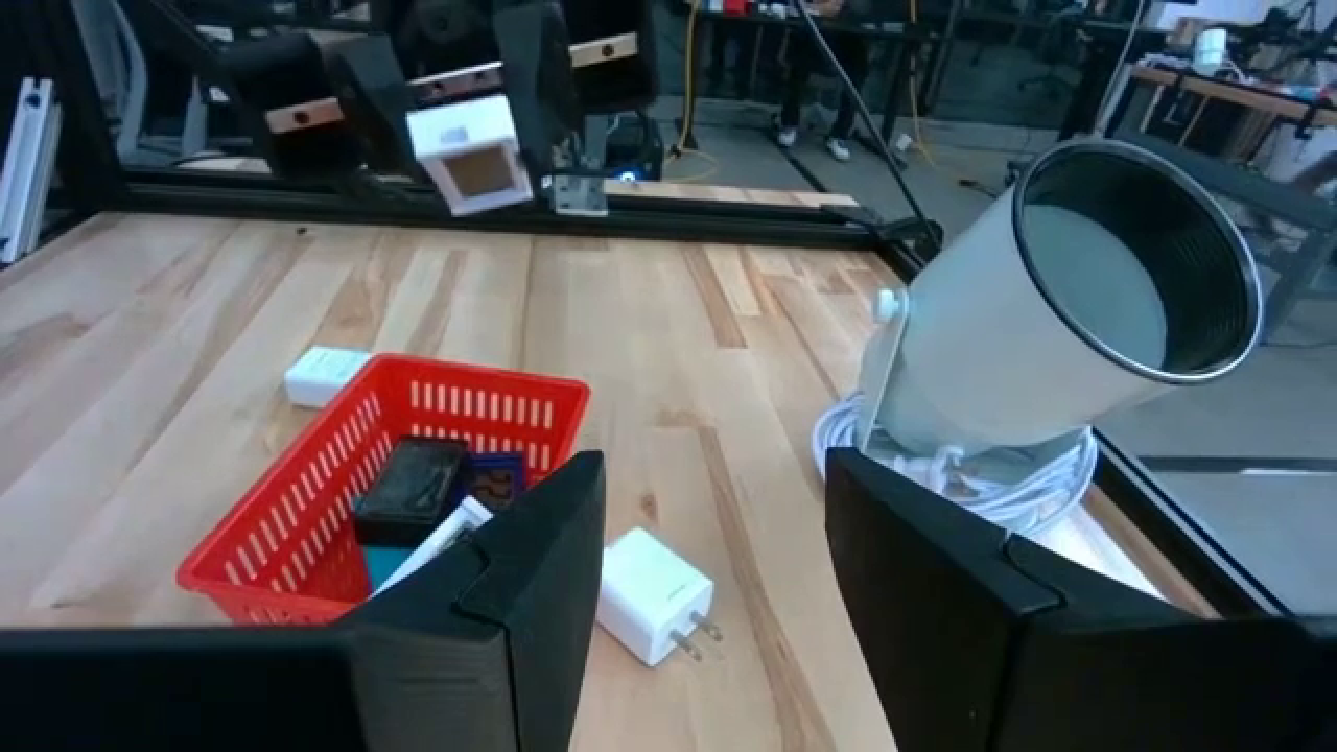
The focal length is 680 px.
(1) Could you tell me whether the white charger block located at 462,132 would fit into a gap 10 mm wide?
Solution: No
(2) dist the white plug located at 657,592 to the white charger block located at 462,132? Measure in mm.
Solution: Around 191 mm
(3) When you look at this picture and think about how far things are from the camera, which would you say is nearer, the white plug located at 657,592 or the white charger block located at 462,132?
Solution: The white charger block
